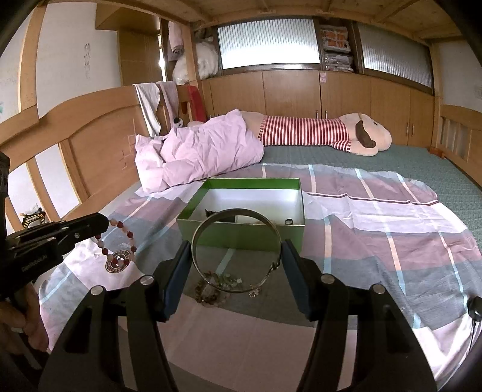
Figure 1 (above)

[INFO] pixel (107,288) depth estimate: 0.301 m.
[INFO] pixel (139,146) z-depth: 0.699 m.
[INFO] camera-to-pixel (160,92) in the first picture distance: 0.798 m.
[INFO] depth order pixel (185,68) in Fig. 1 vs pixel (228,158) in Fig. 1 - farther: Pixel (185,68) in Fig. 1.
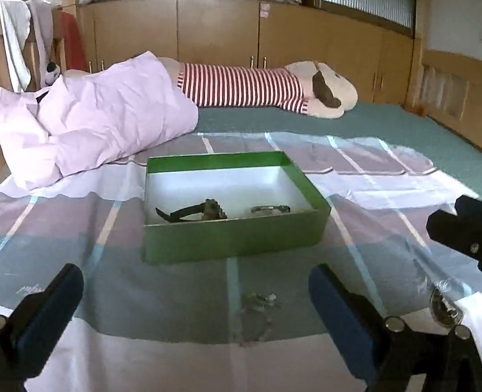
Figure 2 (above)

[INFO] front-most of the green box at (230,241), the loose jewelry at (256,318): The loose jewelry.
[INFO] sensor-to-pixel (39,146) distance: 0.464 m.
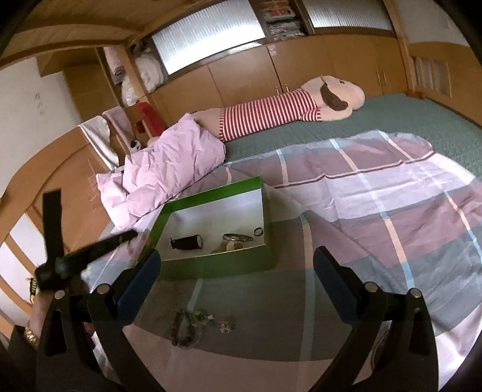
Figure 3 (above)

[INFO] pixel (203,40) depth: 0.882 m.
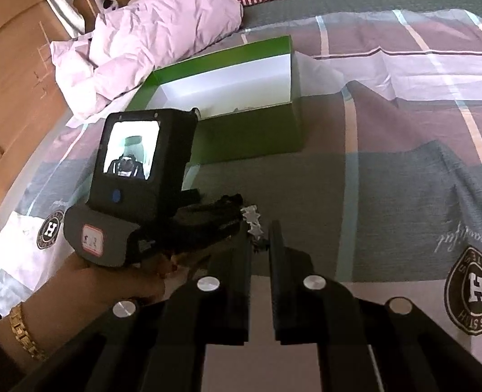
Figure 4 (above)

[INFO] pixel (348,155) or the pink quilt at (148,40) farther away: The pink quilt at (148,40).
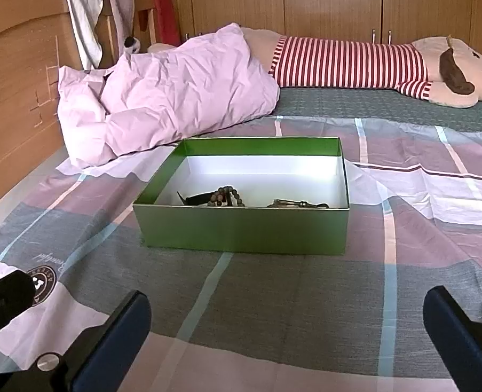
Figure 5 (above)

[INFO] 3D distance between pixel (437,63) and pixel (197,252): 0.941 m.
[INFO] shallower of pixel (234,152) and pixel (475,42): Pixel (234,152).
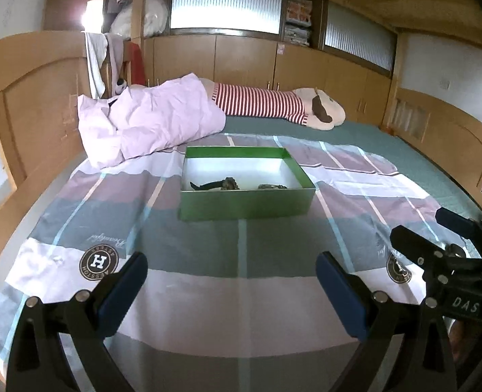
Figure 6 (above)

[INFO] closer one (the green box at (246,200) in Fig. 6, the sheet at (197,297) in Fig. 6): The sheet.
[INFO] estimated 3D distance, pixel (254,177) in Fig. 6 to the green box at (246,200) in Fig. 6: 0.173 m.
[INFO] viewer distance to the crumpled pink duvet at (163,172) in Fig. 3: 0.629 m.
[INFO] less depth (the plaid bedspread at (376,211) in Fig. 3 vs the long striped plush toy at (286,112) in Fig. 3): The plaid bedspread.
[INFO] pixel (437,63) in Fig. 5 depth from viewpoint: 0.852 m.
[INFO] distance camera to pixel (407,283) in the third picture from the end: 0.201 m.
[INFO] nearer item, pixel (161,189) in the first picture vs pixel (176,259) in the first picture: Pixel (176,259) in the first picture.
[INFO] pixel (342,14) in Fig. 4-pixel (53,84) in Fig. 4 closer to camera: Pixel (342,14) in Fig. 4.
